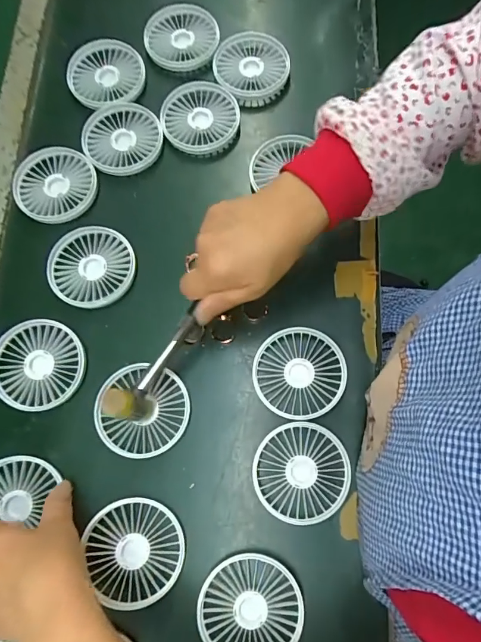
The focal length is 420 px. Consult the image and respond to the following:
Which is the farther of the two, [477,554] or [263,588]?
[263,588]

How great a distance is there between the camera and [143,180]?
0.483 metres

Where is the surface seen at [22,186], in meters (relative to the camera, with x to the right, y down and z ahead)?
(-0.230, -0.140, 0.476)

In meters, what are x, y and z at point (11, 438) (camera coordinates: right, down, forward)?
(-0.213, 0.113, 0.396)

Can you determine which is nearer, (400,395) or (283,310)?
(400,395)

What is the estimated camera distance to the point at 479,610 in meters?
0.164

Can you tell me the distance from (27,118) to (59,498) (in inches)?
16.10

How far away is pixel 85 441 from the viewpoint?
390 millimetres

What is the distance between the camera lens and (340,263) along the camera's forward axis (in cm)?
44.2

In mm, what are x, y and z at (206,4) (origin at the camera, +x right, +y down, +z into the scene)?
(-37, -362, 524)

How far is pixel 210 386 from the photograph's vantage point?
1.335 feet

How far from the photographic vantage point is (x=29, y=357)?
416mm

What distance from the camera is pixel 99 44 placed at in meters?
0.511

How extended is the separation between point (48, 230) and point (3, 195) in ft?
0.215

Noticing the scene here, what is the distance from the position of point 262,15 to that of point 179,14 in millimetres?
99

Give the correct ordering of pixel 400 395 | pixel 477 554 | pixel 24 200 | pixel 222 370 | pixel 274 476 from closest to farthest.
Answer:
pixel 477 554 → pixel 400 395 → pixel 274 476 → pixel 222 370 → pixel 24 200

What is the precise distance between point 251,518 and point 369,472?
134mm

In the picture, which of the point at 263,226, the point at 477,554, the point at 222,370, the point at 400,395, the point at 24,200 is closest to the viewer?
the point at 477,554

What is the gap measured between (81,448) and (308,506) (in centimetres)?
21.7

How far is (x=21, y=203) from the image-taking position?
0.469 m

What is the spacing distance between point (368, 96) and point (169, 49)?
0.285 m

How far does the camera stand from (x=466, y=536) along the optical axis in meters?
0.188

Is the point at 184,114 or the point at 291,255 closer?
the point at 291,255
